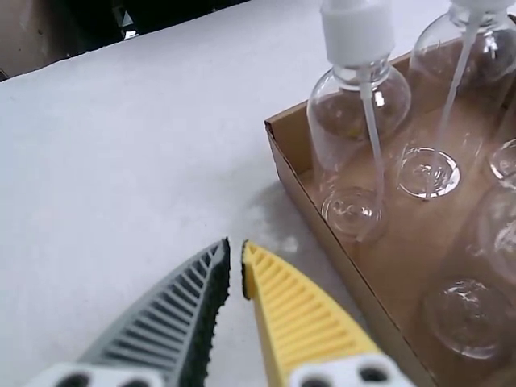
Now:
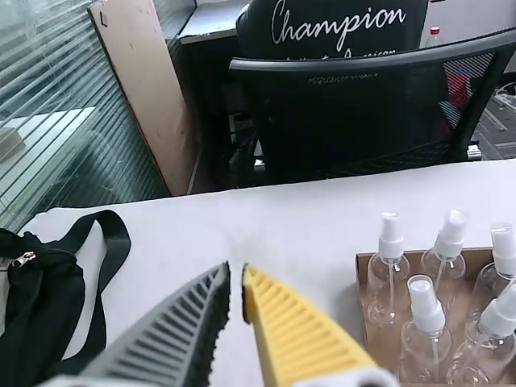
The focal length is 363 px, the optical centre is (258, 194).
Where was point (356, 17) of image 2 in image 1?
out of view
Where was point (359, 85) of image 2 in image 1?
out of view
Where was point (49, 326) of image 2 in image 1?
out of view
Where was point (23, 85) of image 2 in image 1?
out of view
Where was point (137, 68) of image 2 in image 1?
out of view
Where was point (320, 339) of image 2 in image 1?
on the gripper
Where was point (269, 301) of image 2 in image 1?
on the gripper
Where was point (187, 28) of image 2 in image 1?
out of view
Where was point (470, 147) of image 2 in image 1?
out of view
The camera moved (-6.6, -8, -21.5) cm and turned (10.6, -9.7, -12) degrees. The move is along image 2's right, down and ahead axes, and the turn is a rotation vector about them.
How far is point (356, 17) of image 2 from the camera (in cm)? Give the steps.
In image 1: out of view, so can't triangulate
Estimated depth ≈ 77.5 cm
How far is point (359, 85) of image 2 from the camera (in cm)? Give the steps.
In image 1: out of view, so can't triangulate
Estimated depth ≈ 61.3 cm
